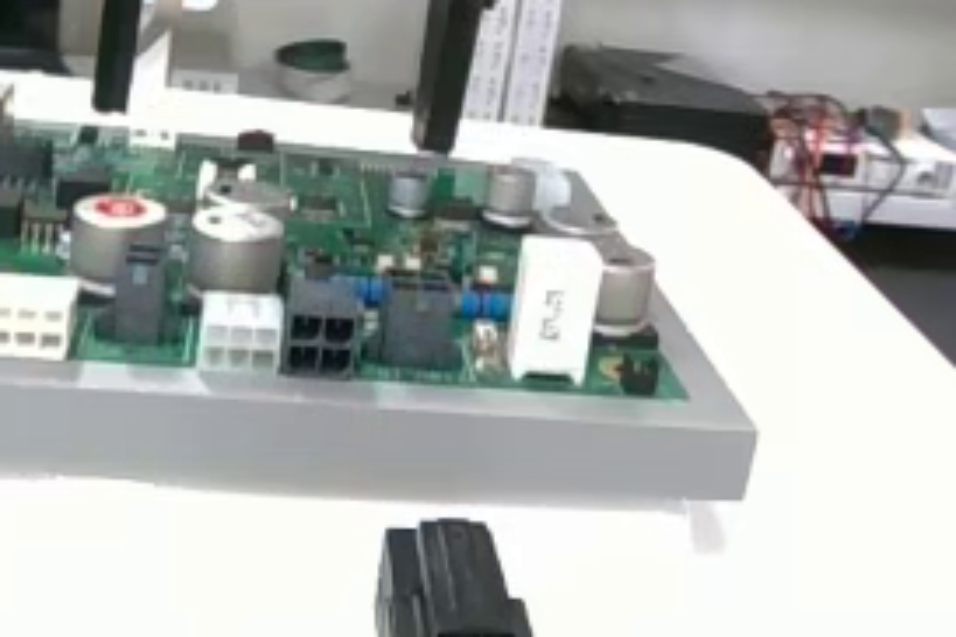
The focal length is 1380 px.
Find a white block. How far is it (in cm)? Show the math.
Position in the image: (555, 292)
Opposite edges: (546, 373), (563, 241)
Apparent size = sqrt((563 - 546)^2 + (373 - 241)^2) = 133 px
Physical size ≈ 2.5 cm
Distance = focal length * physical size / apparent size = 1380 * 2.5 / 133 = 25.9 cm
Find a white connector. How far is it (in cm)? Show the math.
Position in the image: (236, 330)
Opposite edges: (202, 330), (283, 336)
Apparent size = sqrt((283 - 202)^2 + (336 - 330)^2) = 81 px
Physical size ≈ 1.4 cm
Distance = focal length * physical size / apparent size = 1380 * 1.4 / 81 = 23.9 cm
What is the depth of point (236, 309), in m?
0.249
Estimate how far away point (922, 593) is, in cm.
48.7
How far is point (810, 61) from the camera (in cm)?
303.8
